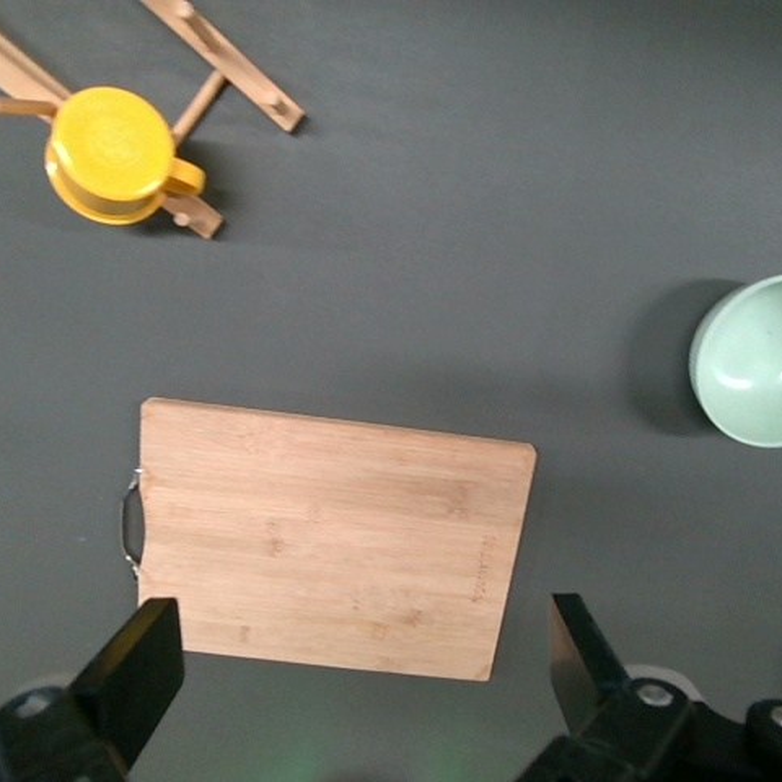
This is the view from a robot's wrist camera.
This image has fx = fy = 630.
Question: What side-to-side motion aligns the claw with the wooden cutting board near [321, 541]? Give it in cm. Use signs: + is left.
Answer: 6.6

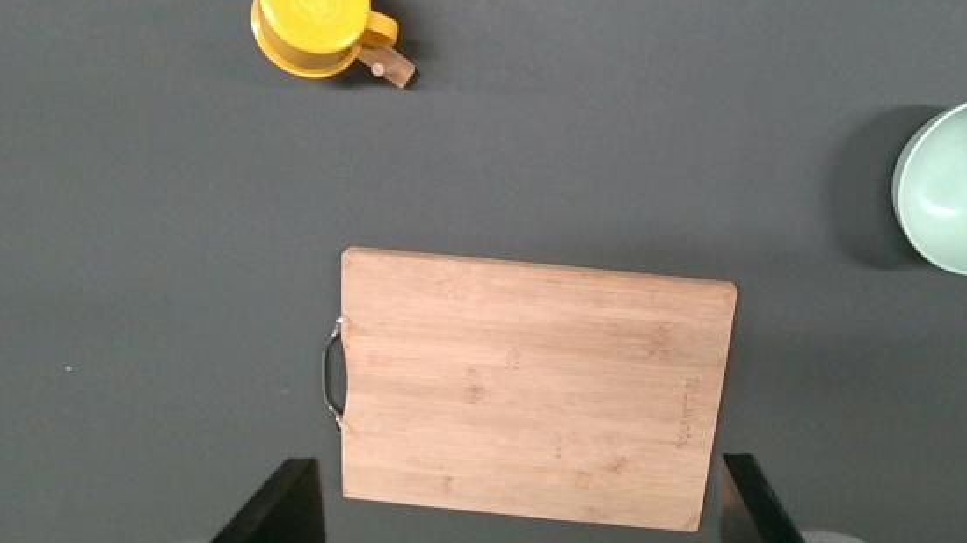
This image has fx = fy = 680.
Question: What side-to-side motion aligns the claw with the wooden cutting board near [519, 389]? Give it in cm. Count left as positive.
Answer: 3.1

